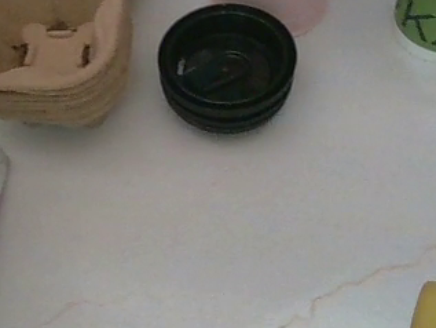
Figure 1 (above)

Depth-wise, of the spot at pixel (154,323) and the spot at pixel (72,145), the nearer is the spot at pixel (154,323).
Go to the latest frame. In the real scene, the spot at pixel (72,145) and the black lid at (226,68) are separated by 119 millimetres, point to point.
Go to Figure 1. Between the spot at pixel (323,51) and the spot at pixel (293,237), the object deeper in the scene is the spot at pixel (323,51).
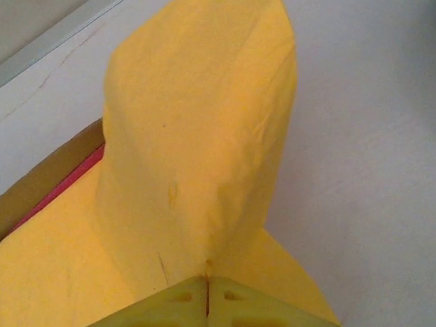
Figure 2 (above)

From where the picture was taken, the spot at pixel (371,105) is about 220 millimetres away.
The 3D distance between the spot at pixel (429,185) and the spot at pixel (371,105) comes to 56 millimetres.
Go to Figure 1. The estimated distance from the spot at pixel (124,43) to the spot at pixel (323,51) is 157 millimetres.
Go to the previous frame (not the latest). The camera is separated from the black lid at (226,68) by 369 millimetres.
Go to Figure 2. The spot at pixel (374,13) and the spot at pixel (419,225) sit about 133 millimetres from each other.
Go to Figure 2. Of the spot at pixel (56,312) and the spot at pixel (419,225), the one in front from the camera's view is the spot at pixel (419,225).
